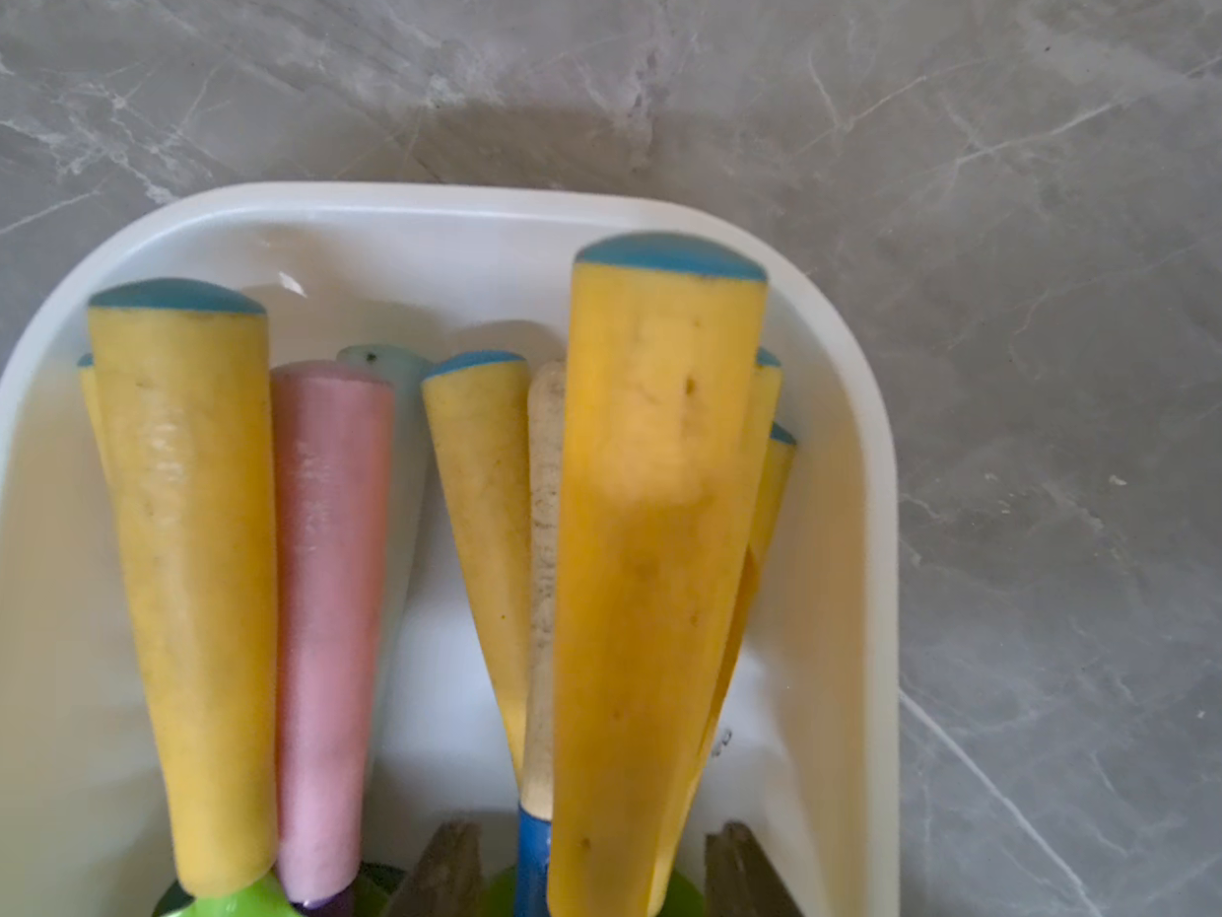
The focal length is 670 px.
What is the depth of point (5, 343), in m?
0.195
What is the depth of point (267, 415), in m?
0.117
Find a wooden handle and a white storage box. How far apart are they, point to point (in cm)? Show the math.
Wooden handle: at (182, 350), depth ≈ 10.3 cm
White storage box: at (32, 868), depth ≈ 13.1 cm
Gap across the image ≈ 10.1 cm
Depth gap = 13.1 - 10.3 = 2.8 cm
Total distance = sqrt(gap across the image^2 + depth gap^2) = sqrt(10.1^2 + 2.8^2) = 10.5 cm
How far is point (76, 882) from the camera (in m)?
0.141
